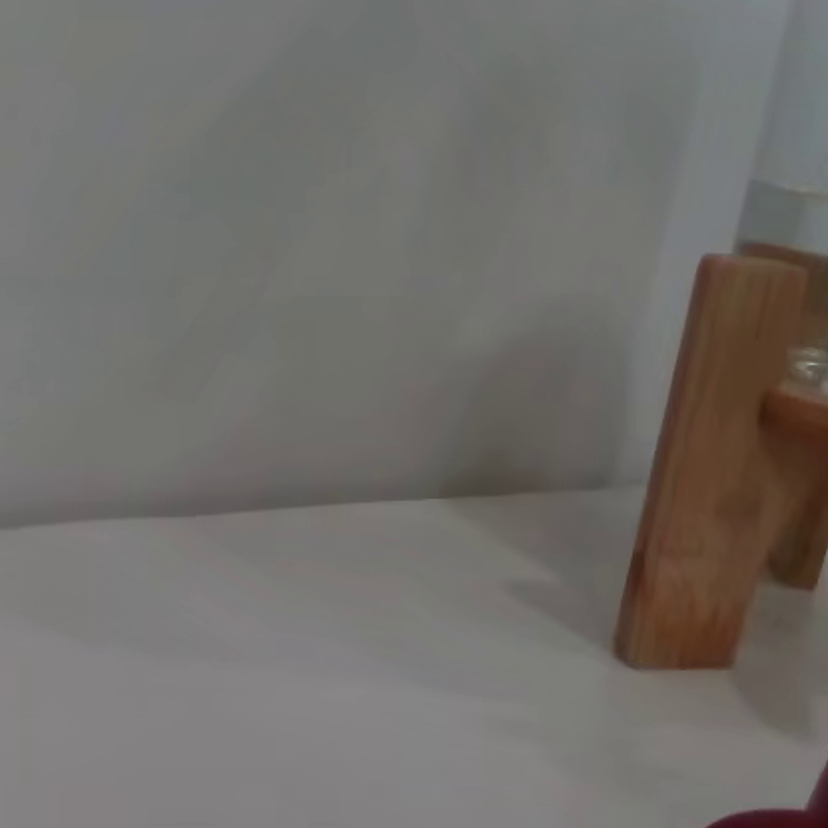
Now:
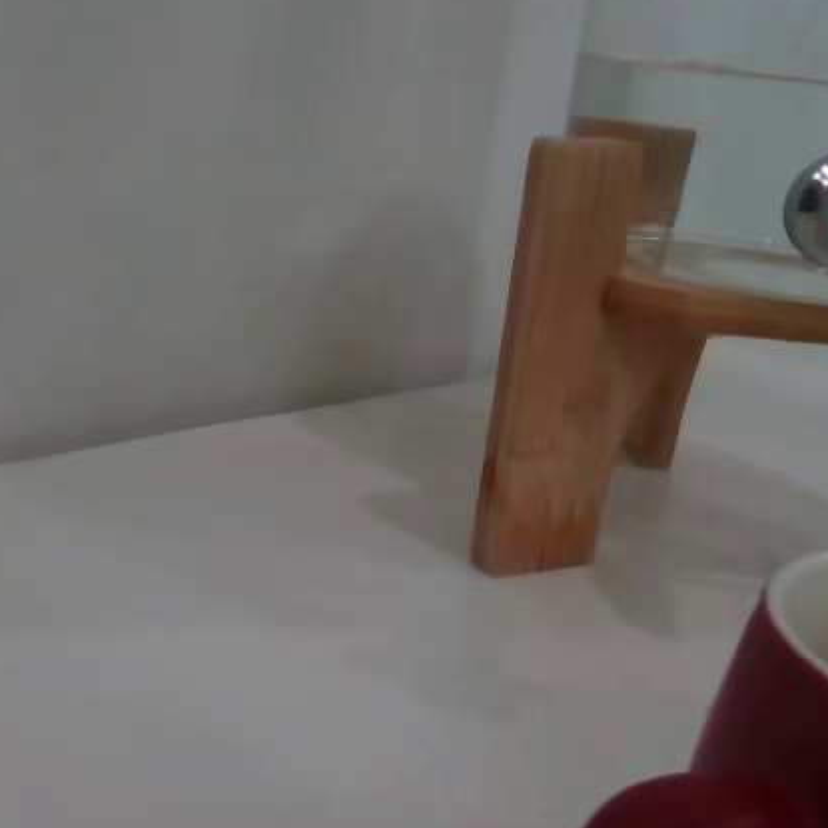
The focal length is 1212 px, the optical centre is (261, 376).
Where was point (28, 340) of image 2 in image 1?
[209, 405]
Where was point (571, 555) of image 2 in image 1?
[712, 657]
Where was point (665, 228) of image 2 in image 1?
[824, 353]
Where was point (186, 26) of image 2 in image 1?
[379, 135]
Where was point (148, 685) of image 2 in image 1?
[308, 721]
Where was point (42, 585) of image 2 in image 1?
[212, 624]
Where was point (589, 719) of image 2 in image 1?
[723, 805]
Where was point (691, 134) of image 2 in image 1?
out of view
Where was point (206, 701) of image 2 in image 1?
[361, 742]
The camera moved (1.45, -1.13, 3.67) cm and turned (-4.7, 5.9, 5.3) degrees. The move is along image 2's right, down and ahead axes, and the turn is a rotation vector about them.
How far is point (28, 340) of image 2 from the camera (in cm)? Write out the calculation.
Match in image 1: (209, 405)
Lens distortion: small
Without the rotation = (209, 405) rotated by (4.7, -5.9, -5.3) degrees = (81, 316)
Parallax in x = 81 - 28 = 53 px
Pixels from centre = 81 - 261 = -180 px
Depth = (focal length * move right - pixels from centre * move ahead) / parallax = (1212 * 1.45 - (-180) * 3.67) / 53 = (1757.4 - (-660.6)) / 53 = 2418 / 53 = 45.6 cm
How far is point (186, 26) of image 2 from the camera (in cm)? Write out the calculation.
Match in image 1: (379, 135)
Lens distortion: small
Without the rotation = (379, 135) rotated by (4.7, -5.9, -5.3) degrees = (227, 27)
Parallax in x = 227 - 186 = 41 px
Pixels from centre = 227 - 261 = -34 px
Depth = (focal length * move right - pixels from centre * move ahead) / parallax = (1212 * 1.45 - (-34) * 3.67) / 41 = (1757.4 - (-124.78)) / 41 = 1882.18 / 41 = 45.9 cm
